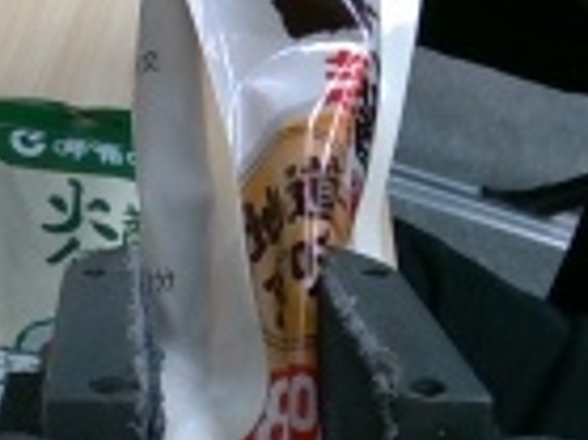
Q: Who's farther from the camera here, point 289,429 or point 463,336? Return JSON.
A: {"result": "point 463,336"}
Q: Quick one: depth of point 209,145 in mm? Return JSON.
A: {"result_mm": 100}
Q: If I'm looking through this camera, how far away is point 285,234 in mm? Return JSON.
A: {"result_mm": 98}
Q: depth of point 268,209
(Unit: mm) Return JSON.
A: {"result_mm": 99}
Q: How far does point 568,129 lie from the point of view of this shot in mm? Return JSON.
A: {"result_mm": 1910}
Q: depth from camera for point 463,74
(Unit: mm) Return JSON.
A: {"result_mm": 1935}
